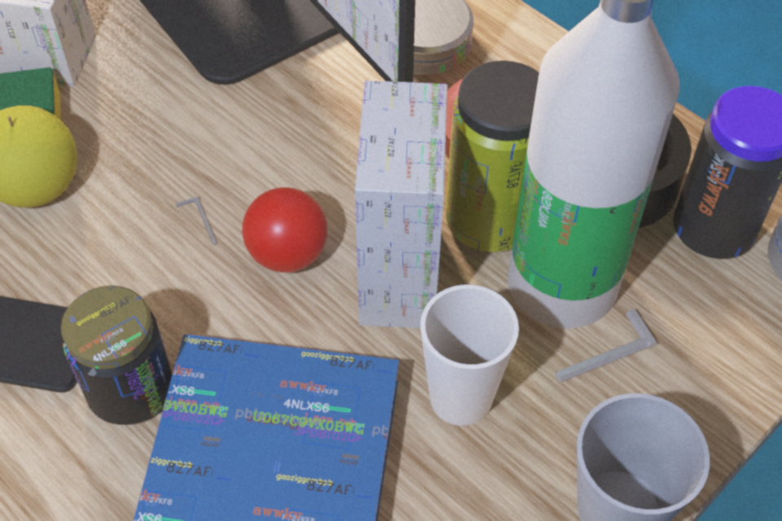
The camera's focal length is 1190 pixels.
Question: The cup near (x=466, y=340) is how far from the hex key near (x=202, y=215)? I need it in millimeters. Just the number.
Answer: 255

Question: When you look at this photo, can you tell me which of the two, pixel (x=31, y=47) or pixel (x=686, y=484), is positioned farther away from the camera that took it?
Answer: pixel (x=31, y=47)

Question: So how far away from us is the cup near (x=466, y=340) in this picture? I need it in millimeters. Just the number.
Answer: 863

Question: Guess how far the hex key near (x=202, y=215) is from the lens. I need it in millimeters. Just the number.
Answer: 974

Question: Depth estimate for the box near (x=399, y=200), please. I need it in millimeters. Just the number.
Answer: 785

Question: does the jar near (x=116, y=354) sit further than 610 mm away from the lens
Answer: yep

